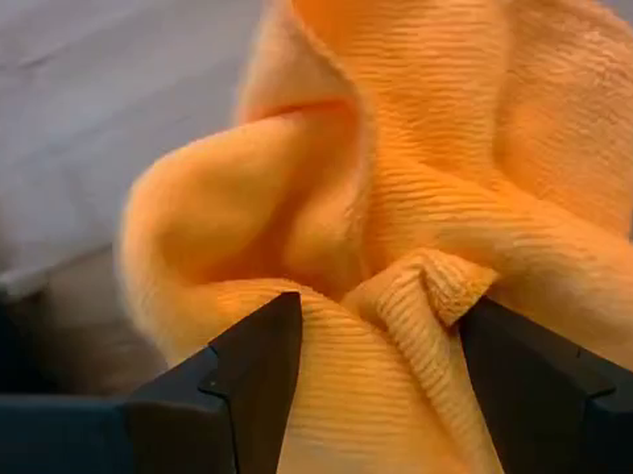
Which of the spot at pixel x=625, y=144 and the spot at pixel x=11, y=128 is the camera farther from?
The spot at pixel x=11, y=128
